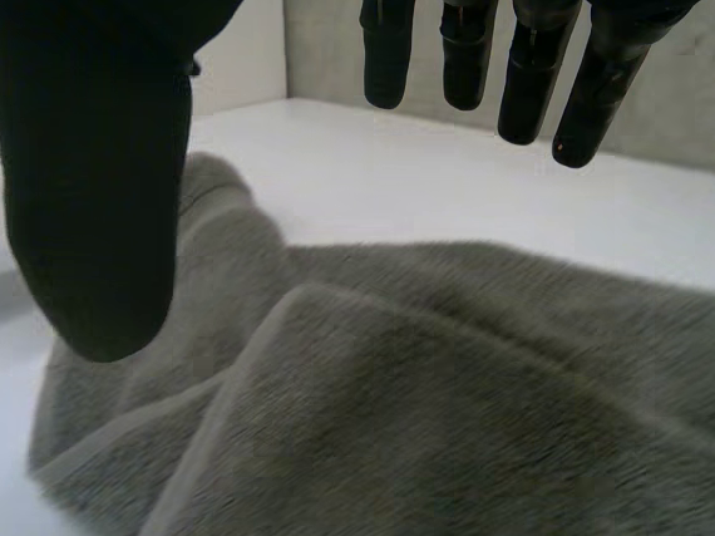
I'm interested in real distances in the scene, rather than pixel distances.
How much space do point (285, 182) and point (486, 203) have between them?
248 millimetres

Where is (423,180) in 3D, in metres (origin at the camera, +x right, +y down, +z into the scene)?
(0.084, -0.111, 0.625)

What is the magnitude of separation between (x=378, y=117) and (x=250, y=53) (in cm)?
25.4

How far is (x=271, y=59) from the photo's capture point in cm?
91.5

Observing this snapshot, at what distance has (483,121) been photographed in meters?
0.781

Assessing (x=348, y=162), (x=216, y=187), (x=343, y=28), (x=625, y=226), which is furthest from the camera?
(x=343, y=28)

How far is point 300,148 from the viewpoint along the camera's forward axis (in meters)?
0.720

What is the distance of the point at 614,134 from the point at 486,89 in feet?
0.654

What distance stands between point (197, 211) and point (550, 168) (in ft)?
1.584

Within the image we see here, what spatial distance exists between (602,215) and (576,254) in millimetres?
97

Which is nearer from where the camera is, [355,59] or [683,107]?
[683,107]

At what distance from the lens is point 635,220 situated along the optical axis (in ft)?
1.719

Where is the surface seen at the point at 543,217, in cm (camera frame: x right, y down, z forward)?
(20.2, -5.4, 53.1)

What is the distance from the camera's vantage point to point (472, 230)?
0.513 meters

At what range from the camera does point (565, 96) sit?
69.6 centimetres

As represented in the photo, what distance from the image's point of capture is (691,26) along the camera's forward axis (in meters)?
0.585

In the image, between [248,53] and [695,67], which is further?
[248,53]

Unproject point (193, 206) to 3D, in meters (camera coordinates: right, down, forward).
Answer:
(-0.115, -0.043, 0.350)

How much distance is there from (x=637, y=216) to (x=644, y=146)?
19.1 centimetres

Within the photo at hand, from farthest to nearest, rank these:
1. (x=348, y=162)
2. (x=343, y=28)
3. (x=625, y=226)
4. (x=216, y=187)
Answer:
(x=343, y=28) > (x=348, y=162) > (x=625, y=226) > (x=216, y=187)

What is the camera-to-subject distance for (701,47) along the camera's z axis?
58.6cm

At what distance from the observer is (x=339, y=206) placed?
0.566 metres

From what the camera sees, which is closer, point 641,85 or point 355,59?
point 641,85
